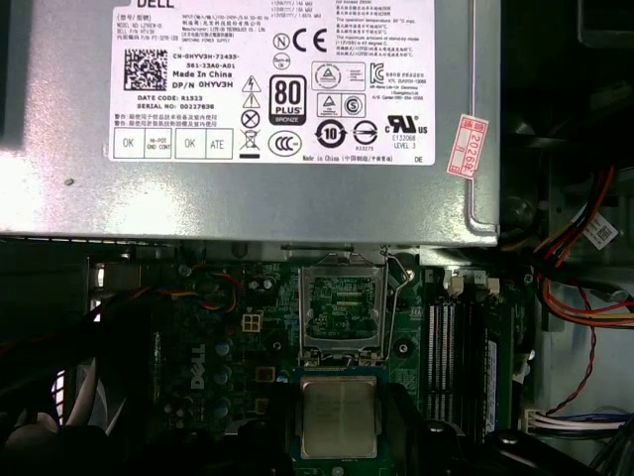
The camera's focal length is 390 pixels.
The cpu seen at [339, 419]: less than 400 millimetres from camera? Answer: yes
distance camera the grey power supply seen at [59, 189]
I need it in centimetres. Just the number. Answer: 9.2
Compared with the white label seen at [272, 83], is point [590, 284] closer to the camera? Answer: no
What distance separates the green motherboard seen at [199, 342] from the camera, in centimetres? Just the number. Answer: 23.2
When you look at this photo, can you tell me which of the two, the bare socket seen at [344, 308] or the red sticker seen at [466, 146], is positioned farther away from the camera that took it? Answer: bare socket
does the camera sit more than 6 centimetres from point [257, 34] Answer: yes
